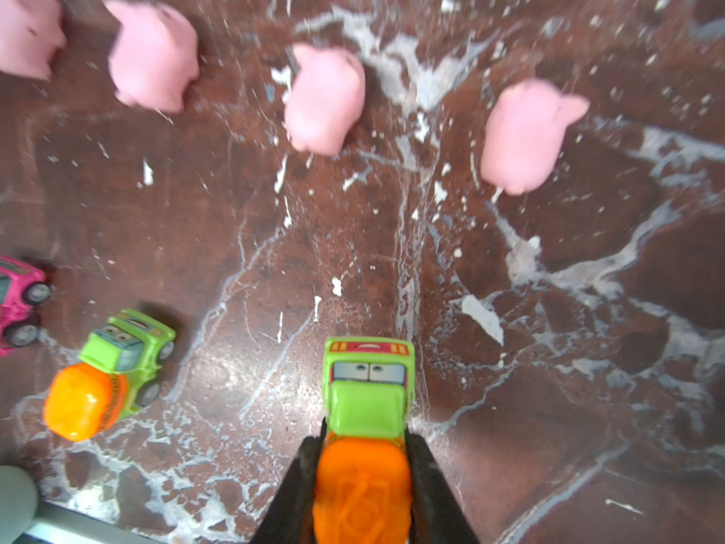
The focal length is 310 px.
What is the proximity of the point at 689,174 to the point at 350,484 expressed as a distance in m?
0.195

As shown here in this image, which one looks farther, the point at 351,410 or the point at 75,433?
the point at 75,433

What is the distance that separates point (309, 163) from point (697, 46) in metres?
0.190

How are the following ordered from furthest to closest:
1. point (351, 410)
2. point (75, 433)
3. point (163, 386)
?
point (163, 386), point (75, 433), point (351, 410)

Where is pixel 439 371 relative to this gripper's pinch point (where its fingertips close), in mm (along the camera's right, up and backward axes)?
(41, 4, -60)

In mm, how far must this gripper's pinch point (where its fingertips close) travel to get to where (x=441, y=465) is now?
83

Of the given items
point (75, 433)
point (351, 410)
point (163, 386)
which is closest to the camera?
point (351, 410)

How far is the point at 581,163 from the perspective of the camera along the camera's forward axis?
0.150 metres

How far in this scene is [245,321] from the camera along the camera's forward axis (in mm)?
161

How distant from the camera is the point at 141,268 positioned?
0.166m

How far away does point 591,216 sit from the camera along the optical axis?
0.149 meters

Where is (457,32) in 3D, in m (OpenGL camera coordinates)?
(0.047, 0.111, -0.154)

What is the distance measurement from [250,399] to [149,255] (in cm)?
9.2

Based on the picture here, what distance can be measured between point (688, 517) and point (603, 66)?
0.203 m

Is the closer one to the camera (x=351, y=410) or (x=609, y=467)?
(x=351, y=410)

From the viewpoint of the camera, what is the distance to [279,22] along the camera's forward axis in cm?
16.1

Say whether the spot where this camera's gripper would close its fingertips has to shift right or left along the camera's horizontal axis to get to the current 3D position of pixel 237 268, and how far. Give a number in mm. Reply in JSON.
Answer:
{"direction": "left", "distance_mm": 64}

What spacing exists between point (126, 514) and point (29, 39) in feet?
0.782

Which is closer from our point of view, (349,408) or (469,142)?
(349,408)

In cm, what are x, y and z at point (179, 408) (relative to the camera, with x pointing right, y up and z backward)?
(-9.8, -6.9, -16.3)

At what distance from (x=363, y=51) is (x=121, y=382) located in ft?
0.623

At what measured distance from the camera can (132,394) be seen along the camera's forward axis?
0.148 m

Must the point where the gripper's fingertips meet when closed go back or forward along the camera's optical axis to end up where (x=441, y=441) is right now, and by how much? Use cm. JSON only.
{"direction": "forward", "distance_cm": 6.0}

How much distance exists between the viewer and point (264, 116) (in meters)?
0.161

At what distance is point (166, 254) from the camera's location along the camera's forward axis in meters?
0.165

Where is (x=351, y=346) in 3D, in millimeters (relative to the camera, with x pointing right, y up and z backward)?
(-3, -21, -93)

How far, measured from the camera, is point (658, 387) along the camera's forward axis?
146 millimetres
